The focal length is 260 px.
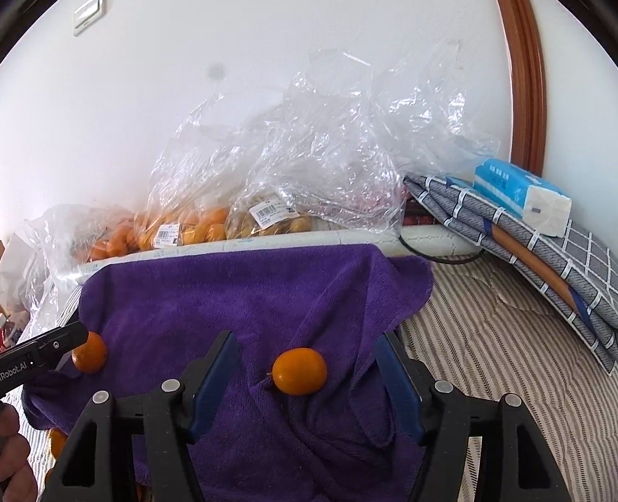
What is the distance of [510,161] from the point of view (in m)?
0.385

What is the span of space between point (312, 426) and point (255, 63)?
0.431 meters

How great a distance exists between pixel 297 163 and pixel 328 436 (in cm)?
28.9

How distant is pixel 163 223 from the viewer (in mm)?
346

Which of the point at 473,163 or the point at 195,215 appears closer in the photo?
the point at 473,163

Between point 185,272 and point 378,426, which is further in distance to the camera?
point 185,272

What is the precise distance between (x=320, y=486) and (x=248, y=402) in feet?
0.238

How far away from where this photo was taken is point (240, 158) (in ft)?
1.113

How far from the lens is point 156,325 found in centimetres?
20.9

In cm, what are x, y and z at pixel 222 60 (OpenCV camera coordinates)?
(-12.9, -29.2, 29.3)

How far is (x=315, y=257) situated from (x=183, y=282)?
14.1cm

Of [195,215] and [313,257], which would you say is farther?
[195,215]

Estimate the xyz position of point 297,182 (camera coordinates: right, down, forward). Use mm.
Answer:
(-13, -80, 291)

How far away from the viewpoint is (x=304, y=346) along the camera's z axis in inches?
6.82

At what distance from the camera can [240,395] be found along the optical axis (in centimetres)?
14.7

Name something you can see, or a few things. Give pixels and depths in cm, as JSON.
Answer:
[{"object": "towel", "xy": [260, 294], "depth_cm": 22.8}]

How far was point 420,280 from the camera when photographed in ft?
0.675

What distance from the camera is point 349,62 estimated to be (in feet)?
0.680
